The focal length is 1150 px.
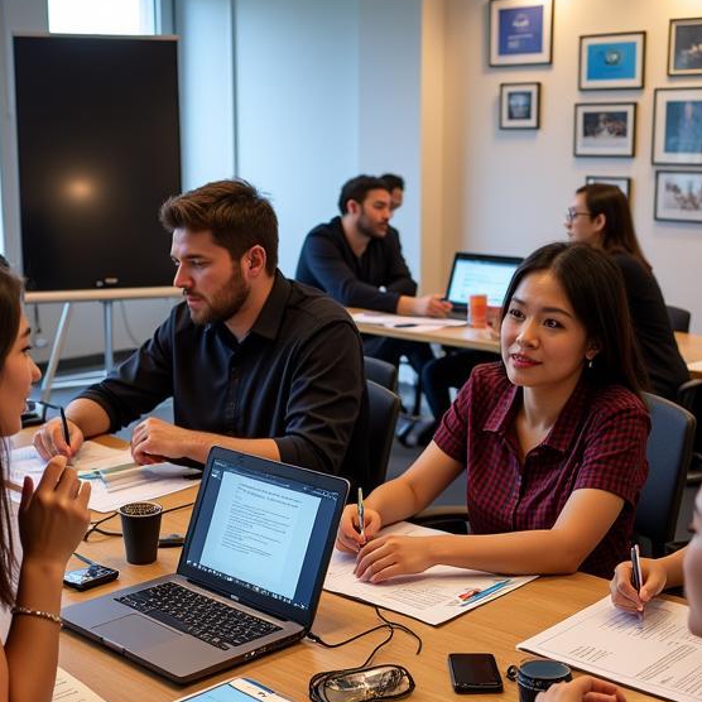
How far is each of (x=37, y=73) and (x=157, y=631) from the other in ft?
15.2

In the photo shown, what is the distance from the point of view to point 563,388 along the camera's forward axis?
2204 mm

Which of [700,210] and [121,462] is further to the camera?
[700,210]

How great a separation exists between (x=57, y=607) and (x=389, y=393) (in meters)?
1.49

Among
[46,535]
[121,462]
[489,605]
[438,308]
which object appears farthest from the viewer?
[438,308]

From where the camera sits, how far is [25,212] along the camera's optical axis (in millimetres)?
5862

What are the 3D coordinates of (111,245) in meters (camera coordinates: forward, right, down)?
(6.06, -1.25, -0.55)

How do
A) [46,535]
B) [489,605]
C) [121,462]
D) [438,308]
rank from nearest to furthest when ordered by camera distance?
[46,535] < [489,605] < [121,462] < [438,308]

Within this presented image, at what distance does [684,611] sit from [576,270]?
687 mm

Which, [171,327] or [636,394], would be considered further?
[171,327]

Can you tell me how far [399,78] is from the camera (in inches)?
265

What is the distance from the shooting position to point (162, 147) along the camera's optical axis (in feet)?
20.2

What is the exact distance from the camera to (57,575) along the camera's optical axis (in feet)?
4.65

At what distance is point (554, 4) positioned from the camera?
6.27 m

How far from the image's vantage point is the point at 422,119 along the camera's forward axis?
6.65 m

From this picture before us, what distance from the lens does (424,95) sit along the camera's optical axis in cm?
665

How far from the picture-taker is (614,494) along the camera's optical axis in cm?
203

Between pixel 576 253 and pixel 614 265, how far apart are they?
7cm

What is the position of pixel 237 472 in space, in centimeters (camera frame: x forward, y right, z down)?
(185, -18, 20)

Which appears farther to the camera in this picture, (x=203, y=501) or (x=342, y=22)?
(x=342, y=22)

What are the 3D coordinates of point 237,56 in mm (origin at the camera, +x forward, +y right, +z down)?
(7736, -744, -1929)

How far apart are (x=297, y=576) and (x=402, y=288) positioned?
4.26 metres

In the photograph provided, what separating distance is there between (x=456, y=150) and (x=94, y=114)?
2.12 m
